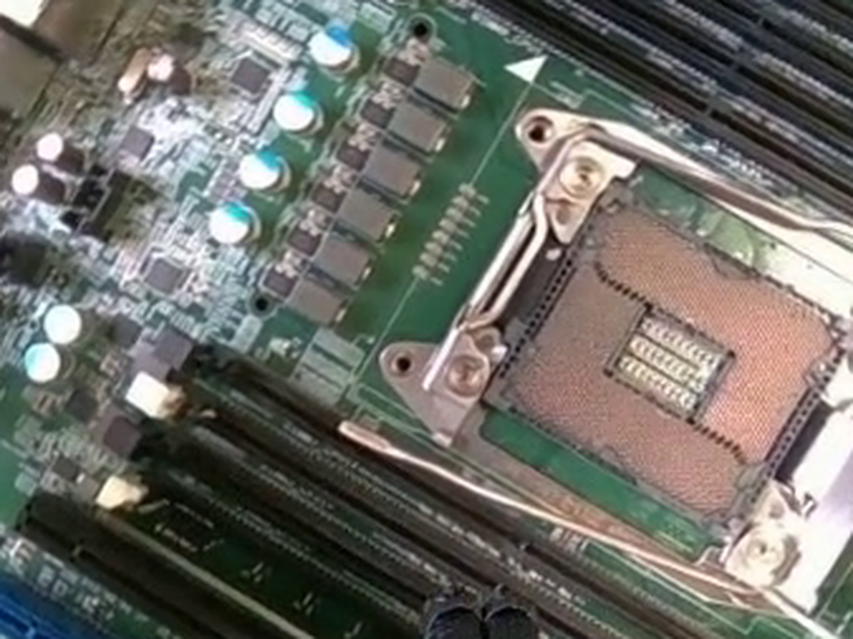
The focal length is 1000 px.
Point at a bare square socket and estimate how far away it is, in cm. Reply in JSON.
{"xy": [664, 359], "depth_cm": 20.4}
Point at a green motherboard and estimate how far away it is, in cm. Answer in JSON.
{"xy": [233, 89], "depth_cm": 21.1}
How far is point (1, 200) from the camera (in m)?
0.215
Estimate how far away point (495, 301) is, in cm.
20.4
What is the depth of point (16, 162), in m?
0.216
